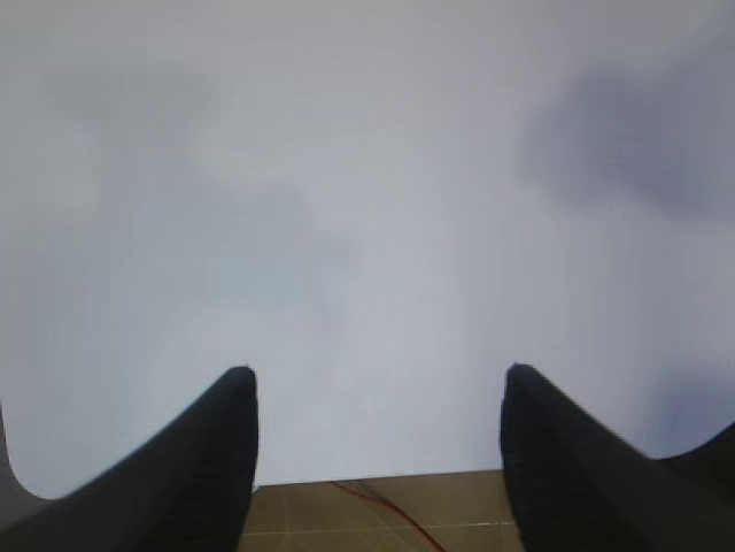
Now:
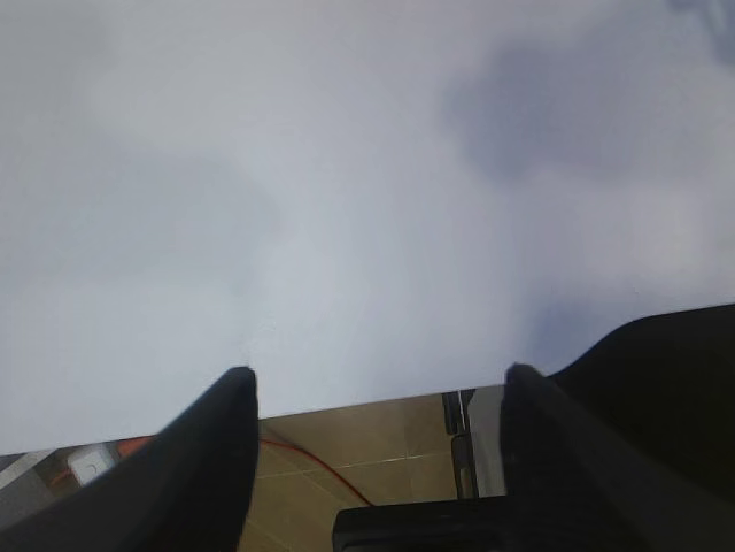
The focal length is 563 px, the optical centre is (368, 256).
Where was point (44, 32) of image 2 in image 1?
[195, 114]
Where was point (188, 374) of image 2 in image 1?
[306, 428]
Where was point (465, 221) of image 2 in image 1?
[585, 289]
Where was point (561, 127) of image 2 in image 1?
[688, 196]
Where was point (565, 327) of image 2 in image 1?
[696, 404]
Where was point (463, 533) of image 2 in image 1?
out of view
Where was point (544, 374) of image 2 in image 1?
[673, 453]
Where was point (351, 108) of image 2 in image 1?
[470, 178]
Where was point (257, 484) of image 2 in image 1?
[345, 537]
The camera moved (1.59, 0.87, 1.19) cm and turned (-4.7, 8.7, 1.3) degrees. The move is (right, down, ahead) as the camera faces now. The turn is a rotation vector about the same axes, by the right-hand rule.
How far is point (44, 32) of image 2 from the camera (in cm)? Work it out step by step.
Match in image 1: (195, 114)
Lens distortion: small
Corrected for the turn = (195, 114) rotated by (4.7, -8.7, -1.3) degrees = (86, 58)
Parallax in x = 86 − 44 = 42 px
Pixels from centre = 86 − 368 = -282 px
Depth = (focal length × move right − pixels from centre × move ahead) / parallax = (563 × 1.59 − (-282) × 1.19) / 42 = (895.17 − (-335.58)) / 42 = 1230.75 / 42 = 29.3 cm
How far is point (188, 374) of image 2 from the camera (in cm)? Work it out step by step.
Match in image 1: (306, 428)
Lens distortion: small
Corrected for the turn = (306, 428) rotated by (4.7, -8.7, -1.3) degrees = (223, 385)
Parallax in x = 223 − 188 = 35 px
Pixels from centre = 223 − 368 = -145 px
Depth = (focal length × move right − pixels from centre × move ahead) / parallax = (563 × 1.59 − (-145) × 1.19) / 35 = (895.17 − (-172.55)) / 35 = 1067.72 / 35 = 30.5 cm
